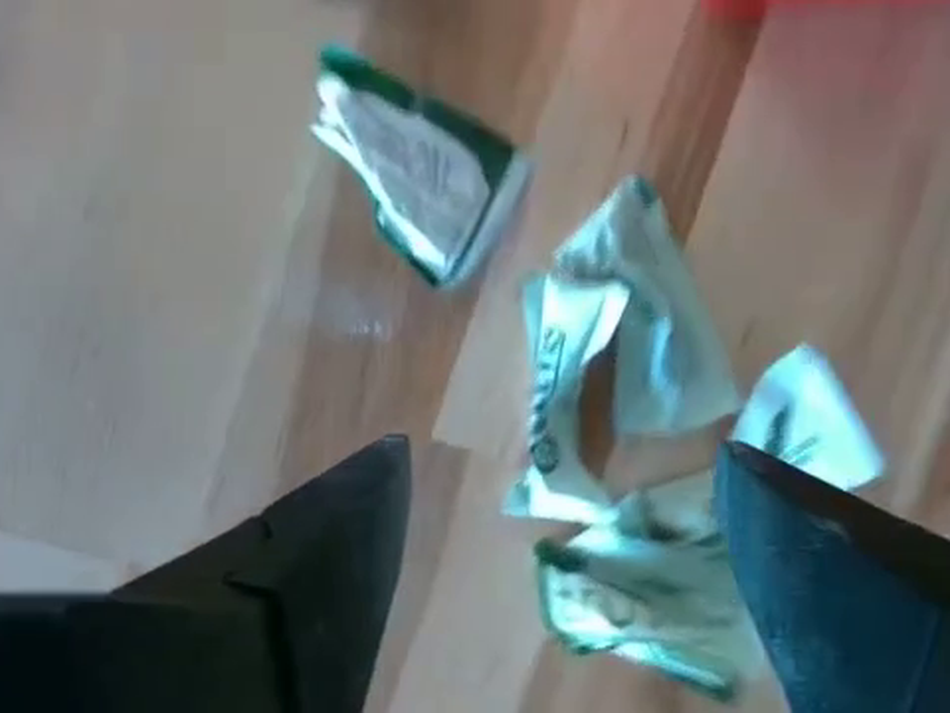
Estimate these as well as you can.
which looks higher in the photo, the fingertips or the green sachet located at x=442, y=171 The green sachet located at x=442, y=171
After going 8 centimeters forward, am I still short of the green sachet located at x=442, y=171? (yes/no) No
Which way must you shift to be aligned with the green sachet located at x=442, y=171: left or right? Left
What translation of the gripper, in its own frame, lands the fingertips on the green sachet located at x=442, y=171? Left: 2.6 centimeters / up: 4.7 centimeters / forward: 4.8 centimeters
